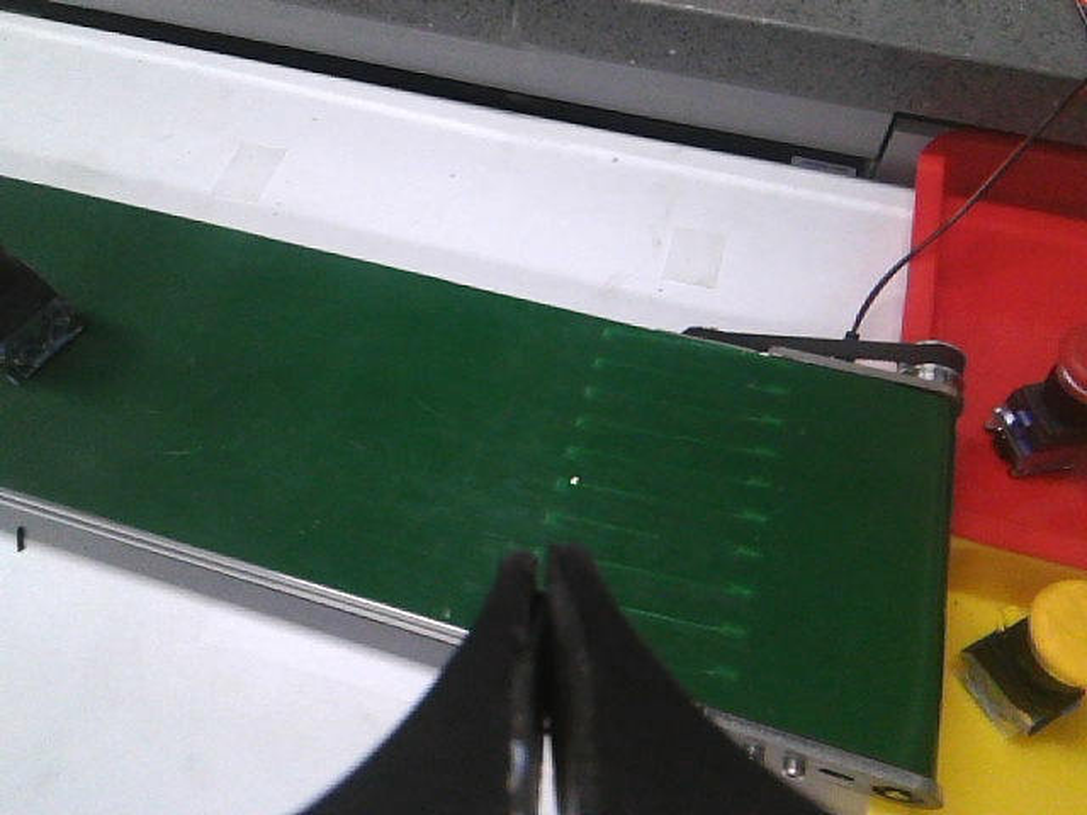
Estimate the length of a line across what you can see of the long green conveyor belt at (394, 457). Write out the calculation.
Real size ~ 36.9 cm
Opposite edges: (39, 374), (943, 587)
Apparent size = sqrt((943 - 39)**2 + (587 - 374)**2) = 929 px
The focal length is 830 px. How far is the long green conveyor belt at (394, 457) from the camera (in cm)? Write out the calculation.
Depth = focal length * real size / apparent size = 830 * 36.9 / 929 = 33.0 cm
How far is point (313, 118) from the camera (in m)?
0.54
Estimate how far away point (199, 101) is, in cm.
55.6
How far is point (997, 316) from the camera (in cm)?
43.7
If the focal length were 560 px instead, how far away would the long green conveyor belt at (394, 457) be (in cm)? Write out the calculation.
Depth = focal length * real size / apparent size = 560 * 36.9 / 929 = 22.2 cm
